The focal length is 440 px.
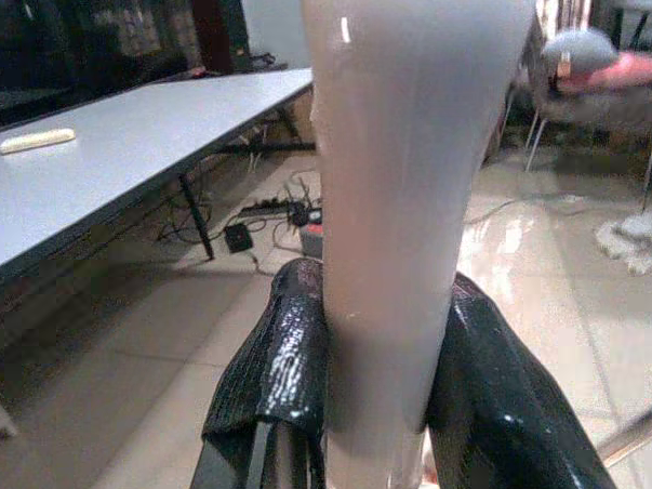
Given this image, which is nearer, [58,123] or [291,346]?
[291,346]

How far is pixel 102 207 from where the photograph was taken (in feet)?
1.761

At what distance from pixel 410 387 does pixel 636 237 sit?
1.535 meters

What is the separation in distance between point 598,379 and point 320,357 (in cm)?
112.9

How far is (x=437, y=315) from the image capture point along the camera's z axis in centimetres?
6.8

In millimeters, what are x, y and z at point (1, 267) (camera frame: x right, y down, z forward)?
(-316, 23, 435)

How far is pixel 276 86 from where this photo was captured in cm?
111.0

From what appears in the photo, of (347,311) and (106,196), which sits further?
(106,196)

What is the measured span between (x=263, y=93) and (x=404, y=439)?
1048mm

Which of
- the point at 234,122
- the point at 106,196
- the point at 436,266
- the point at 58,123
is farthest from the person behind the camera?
the point at 58,123

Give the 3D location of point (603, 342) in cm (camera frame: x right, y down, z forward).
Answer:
(67.6, 23.8, 104.8)

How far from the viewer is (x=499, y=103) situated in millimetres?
63

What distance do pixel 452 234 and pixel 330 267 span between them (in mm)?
19

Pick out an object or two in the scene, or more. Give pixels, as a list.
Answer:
- pale upright broom handle (409, 145)

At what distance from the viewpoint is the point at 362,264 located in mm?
62

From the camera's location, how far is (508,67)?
64 mm

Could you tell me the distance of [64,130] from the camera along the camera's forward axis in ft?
2.897

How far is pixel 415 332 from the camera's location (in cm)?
6.7
